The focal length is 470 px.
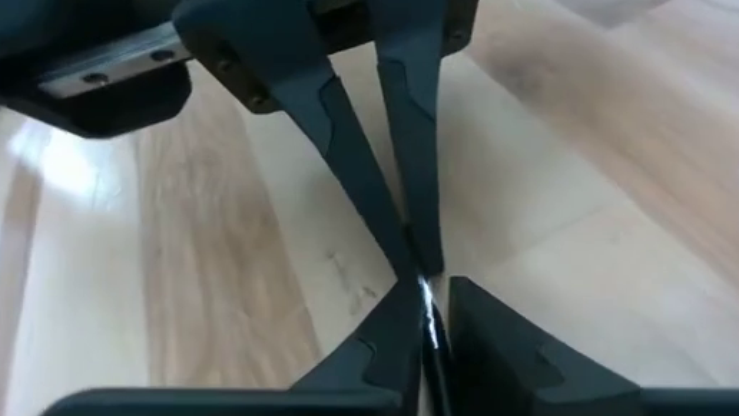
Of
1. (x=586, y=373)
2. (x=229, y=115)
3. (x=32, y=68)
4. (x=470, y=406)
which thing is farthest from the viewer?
(x=229, y=115)

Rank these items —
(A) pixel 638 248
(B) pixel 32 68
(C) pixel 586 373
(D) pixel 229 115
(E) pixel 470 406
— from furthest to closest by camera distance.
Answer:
(D) pixel 229 115, (B) pixel 32 68, (A) pixel 638 248, (E) pixel 470 406, (C) pixel 586 373

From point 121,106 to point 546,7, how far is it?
0.156 metres

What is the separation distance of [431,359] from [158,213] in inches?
4.59

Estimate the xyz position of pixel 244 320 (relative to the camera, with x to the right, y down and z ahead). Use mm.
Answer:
(-34, 31, 128)

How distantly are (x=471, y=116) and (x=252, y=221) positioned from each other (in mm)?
79

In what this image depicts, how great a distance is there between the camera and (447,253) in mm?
122

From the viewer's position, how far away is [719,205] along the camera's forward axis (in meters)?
0.107

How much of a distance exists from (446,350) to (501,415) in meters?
0.033

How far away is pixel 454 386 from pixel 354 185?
0.051 m

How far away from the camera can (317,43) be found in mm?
110

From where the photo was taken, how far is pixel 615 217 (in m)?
0.114

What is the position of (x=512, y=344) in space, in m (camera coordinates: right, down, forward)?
(0.022, 0.021, 0.070)

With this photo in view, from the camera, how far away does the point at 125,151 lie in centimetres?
20.3

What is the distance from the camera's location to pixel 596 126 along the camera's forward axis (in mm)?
133

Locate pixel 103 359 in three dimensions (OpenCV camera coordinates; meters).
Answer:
(-0.075, 0.043, 0.135)

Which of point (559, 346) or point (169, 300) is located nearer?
point (559, 346)

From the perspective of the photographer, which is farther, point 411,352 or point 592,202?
point 592,202

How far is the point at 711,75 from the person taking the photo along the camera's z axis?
13.2 cm

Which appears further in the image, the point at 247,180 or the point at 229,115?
the point at 229,115

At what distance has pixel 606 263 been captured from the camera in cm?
10.7

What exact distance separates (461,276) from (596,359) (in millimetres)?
36

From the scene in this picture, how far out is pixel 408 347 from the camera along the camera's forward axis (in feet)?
0.230
